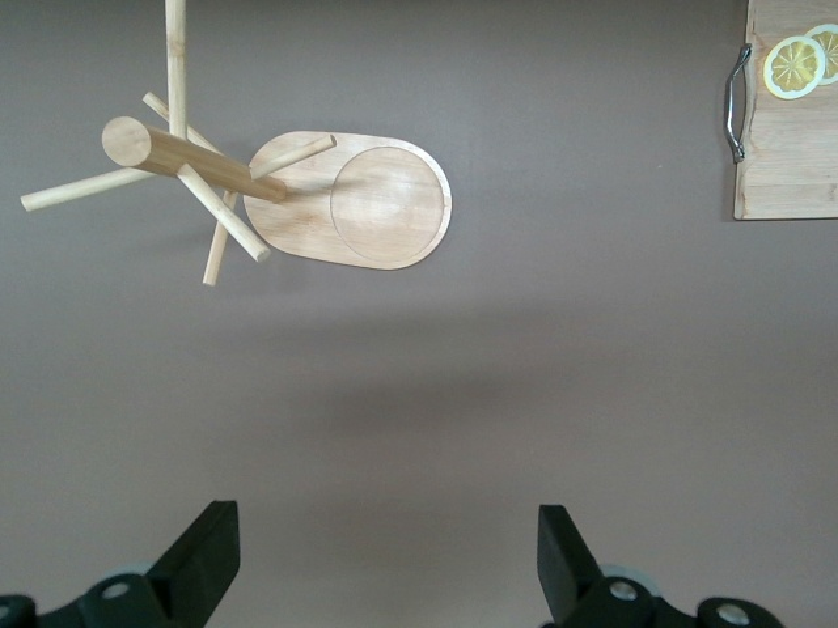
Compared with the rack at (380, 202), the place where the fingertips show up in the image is lower.
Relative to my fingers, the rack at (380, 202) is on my left.
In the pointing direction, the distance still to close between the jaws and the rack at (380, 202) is 388 mm.
